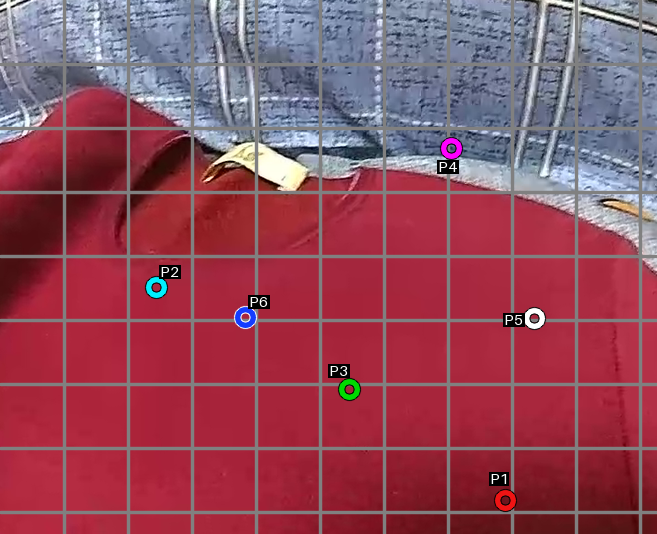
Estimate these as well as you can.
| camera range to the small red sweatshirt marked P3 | 13 cm |
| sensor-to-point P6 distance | 16 cm |
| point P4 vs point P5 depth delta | 12 cm |
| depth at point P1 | 11 cm |
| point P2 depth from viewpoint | 17 cm |
